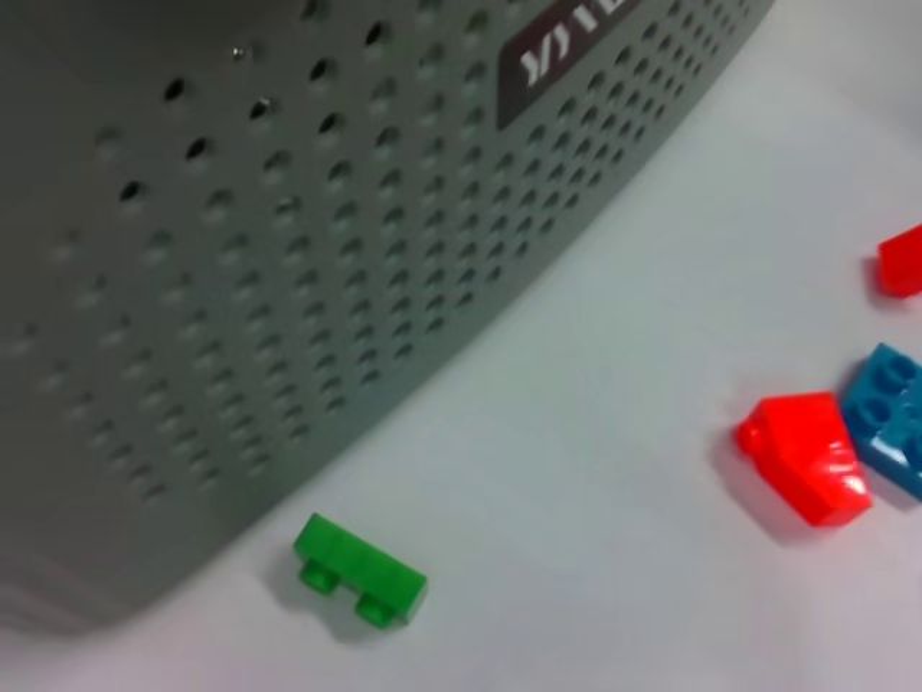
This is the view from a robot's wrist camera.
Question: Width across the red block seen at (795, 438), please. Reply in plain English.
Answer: Just about 0.9 in.

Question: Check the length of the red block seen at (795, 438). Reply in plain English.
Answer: Roughly 1.3 in.

